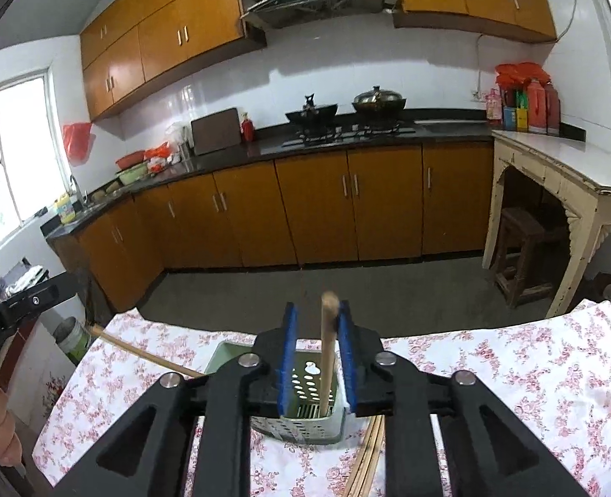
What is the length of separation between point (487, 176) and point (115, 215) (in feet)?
7.562

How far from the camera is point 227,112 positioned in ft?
5.549

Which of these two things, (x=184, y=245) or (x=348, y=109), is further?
(x=184, y=245)

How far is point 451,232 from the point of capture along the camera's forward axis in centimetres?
134.4

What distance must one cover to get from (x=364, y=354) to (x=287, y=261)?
62.17 inches

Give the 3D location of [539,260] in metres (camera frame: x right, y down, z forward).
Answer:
(1.233, 0.073, 0.969)

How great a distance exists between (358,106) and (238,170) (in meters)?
0.759

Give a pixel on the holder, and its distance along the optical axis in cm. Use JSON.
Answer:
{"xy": [301, 428], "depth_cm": 23.9}

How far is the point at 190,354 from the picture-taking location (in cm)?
43.7

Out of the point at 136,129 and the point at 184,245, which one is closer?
the point at 184,245

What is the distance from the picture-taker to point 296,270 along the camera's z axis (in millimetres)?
1696

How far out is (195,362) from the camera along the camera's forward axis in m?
0.418

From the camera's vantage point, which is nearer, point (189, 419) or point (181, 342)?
point (189, 419)

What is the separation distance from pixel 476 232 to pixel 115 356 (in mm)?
1718

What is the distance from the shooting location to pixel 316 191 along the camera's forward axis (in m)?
1.360

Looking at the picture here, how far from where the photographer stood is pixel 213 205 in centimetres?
150.9

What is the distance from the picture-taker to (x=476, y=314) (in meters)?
1.053

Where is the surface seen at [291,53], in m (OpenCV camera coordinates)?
(-0.110, -1.332, 1.428)

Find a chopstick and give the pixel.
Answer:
[327, 359]
